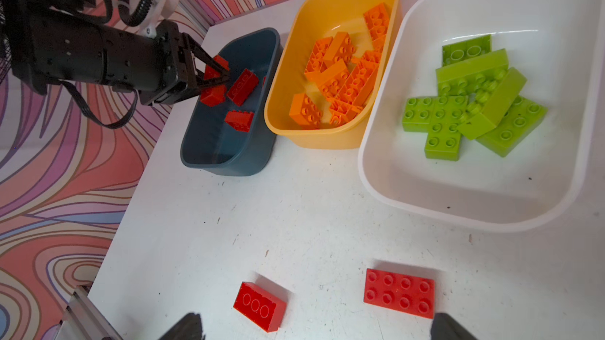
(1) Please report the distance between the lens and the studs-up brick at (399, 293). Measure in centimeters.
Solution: Around 23 centimetres.
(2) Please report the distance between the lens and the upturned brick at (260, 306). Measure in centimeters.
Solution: Around 30 centimetres.
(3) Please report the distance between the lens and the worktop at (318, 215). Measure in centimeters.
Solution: Around 33 centimetres.
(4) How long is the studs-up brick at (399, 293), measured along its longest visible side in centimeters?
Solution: Around 6 centimetres.
